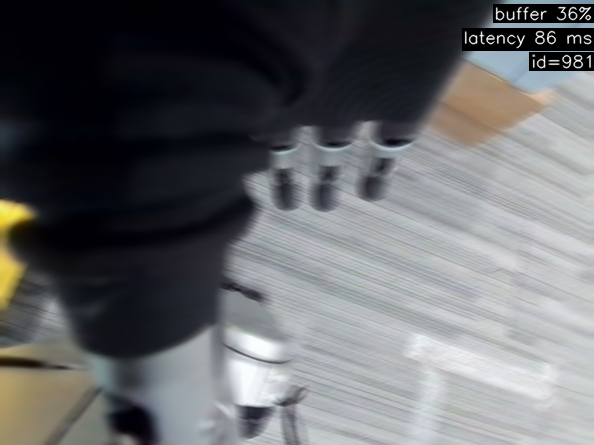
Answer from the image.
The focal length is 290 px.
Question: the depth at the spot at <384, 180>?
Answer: 0.173 meters

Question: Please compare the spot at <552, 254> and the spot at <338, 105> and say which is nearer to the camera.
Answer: The spot at <338, 105>

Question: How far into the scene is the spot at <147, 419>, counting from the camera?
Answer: 0.096 meters

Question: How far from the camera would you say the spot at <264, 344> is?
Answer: 0.291 meters

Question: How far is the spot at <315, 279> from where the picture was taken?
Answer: 0.629 meters

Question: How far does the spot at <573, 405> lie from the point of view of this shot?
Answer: 0.708 meters

